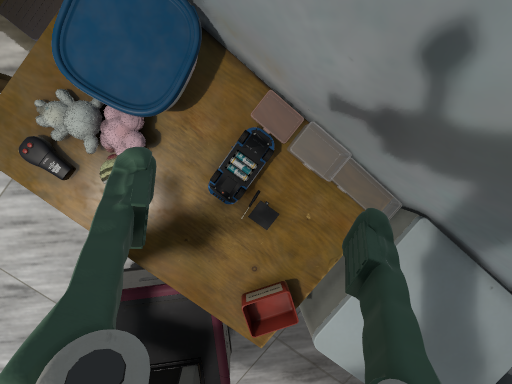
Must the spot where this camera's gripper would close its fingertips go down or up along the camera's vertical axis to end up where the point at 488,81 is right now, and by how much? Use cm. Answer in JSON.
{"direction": "up", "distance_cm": 8.8}

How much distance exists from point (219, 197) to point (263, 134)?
16.8 cm

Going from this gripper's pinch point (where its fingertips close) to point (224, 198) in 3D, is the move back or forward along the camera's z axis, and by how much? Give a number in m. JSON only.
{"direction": "forward", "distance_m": 0.444}

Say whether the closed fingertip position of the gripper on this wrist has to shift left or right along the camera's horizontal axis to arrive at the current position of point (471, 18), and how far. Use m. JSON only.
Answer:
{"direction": "right", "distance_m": 0.137}

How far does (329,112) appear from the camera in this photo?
480 mm

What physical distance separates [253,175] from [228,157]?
0.218ft

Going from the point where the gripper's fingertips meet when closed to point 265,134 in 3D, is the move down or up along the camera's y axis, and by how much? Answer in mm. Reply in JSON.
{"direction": "up", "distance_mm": 129}

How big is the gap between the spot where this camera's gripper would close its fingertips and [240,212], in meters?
0.502

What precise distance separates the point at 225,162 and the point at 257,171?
72 mm

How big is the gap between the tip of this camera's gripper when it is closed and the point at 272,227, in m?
0.519

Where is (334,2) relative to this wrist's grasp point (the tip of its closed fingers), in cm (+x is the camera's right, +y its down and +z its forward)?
(7.1, -17.7, 10.4)

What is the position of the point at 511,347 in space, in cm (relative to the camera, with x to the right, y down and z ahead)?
(63.8, 38.8, 66.0)

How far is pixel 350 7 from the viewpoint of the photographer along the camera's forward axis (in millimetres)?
231

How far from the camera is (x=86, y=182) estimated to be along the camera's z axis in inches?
23.50

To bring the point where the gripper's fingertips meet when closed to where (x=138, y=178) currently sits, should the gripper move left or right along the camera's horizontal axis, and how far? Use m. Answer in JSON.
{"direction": "left", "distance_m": 0.047}

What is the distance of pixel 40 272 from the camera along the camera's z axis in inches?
40.27

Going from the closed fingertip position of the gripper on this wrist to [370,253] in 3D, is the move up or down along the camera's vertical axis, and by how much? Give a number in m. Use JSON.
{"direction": "down", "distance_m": 0.019}

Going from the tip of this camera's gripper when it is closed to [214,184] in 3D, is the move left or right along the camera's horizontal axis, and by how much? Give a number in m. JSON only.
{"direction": "left", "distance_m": 0.091}

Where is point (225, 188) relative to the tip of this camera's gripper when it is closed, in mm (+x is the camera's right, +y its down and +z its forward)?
(-67, -13, 439)

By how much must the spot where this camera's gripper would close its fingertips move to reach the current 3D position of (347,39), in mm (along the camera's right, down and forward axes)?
(93, -161, 135)
